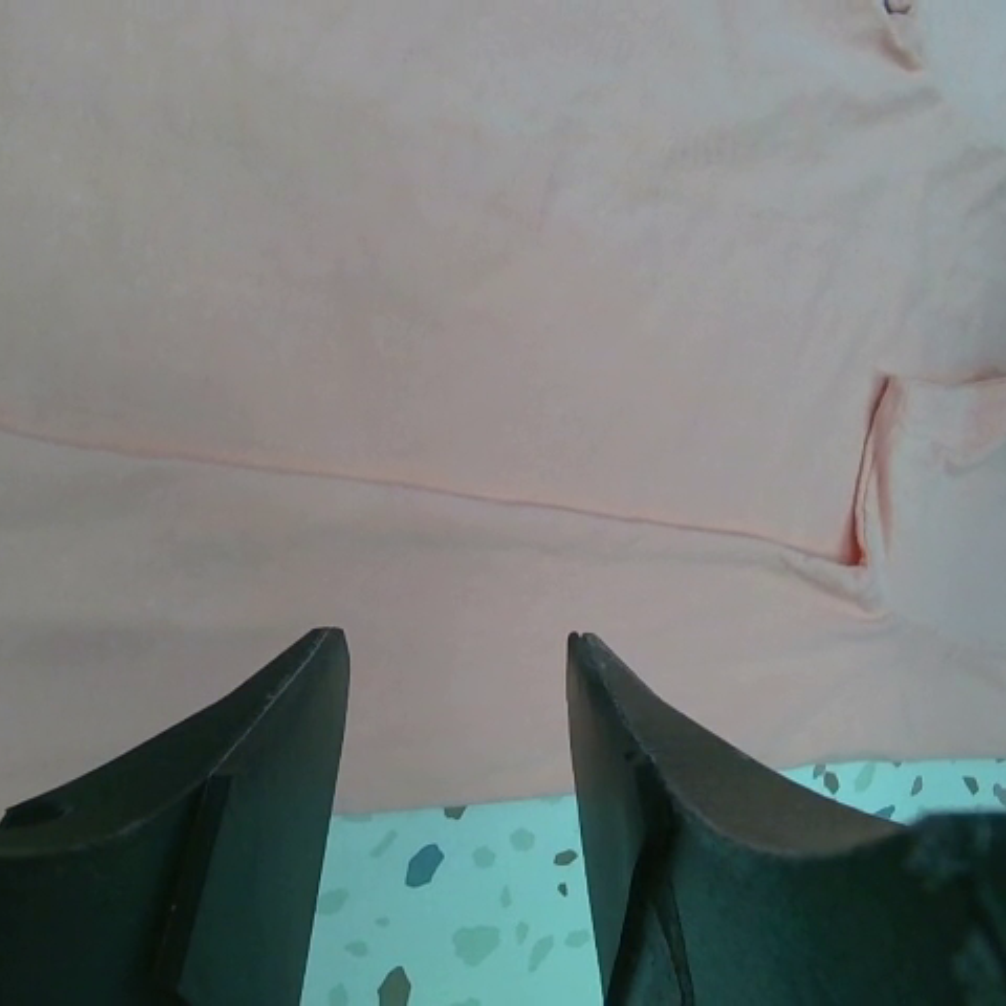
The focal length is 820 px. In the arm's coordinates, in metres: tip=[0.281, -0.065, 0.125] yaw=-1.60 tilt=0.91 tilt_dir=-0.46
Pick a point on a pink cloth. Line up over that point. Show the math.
Pink cloth: pixel (466, 334)
Spot straight below the gripper: (288, 574)
Gap right in the picture ≈ 0.061 m
Gap up in the picture ≈ 0.078 m
Picture right, in the arm's axes = (cos(yaw), sin(yaw)) = (cos(-1.60), sin(-1.60)) = (-0.029, -1.000)
Picture up, in the arm's axes = (-sin(yaw), cos(yaw)) = (1.000, -0.029)
Move = gap right * picture right + gap up * picture up = 0.061 * (-0.029, -1.000) + 0.078 * (1.000, -0.029) = (0.076, -0.063) m
Target = tip + move = (0.281, -0.065) + (0.076, -0.063) = (0.357, -0.128) m
Length of the move = sqrt(0.076^2 + (-0.063)^2) = 0.099 m
Already lined up (within 0.02 m)? 0.099 >= 0.02, so no
